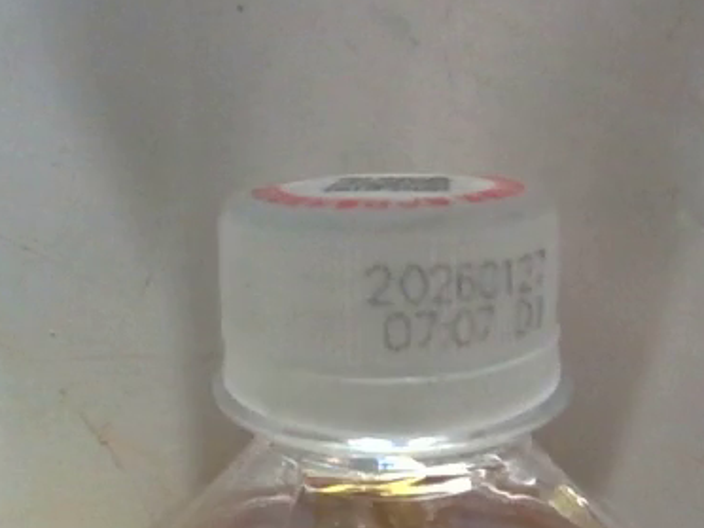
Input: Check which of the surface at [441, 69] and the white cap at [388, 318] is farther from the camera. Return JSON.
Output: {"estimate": "surface at [441, 69]"}
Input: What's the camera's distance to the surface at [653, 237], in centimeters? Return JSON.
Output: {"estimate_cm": 10.2}
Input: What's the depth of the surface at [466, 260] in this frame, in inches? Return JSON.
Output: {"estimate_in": 2.6}
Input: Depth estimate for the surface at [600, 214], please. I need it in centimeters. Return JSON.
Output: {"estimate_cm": 9.9}
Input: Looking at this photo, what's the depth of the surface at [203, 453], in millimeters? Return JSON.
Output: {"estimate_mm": 100}
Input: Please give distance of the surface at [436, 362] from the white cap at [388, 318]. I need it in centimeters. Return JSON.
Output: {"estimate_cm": 0.6}
